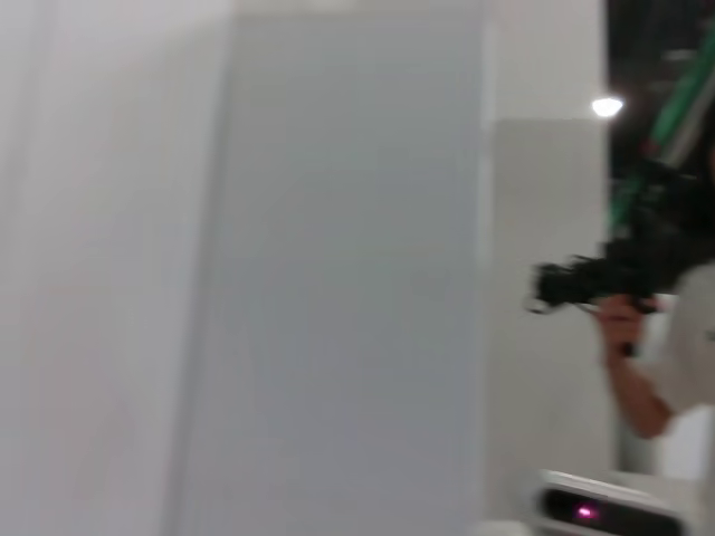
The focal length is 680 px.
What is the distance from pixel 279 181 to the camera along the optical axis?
36.39 inches

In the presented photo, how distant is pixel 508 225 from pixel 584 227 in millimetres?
191

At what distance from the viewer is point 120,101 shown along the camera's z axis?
2.406 ft

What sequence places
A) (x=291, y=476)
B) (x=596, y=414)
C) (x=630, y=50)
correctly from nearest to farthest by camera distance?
(x=291, y=476) → (x=596, y=414) → (x=630, y=50)

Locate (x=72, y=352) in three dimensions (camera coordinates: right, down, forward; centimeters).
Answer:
(-27.2, 8.0, 67.1)

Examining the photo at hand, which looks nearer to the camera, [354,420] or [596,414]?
[354,420]

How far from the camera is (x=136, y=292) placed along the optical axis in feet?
2.597

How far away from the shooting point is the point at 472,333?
2.817 ft

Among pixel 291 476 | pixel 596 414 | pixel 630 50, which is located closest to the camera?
pixel 291 476

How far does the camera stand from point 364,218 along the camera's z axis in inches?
35.48

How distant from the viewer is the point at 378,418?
2.774ft

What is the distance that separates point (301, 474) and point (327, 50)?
57.3cm

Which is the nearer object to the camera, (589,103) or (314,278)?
(314,278)

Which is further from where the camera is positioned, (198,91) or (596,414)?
(596,414)

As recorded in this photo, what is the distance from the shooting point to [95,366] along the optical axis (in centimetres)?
71.3

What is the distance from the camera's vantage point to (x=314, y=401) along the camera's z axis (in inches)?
33.78

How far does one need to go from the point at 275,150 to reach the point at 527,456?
1.089 metres

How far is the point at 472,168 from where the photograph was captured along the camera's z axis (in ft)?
2.971

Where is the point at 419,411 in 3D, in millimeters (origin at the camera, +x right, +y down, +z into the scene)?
(86, 174, 842)

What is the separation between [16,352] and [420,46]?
64.9cm

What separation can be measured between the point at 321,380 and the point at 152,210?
0.294 m

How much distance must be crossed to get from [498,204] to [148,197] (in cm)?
118.8

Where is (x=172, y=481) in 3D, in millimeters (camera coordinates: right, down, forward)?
(-222, 265, 859)
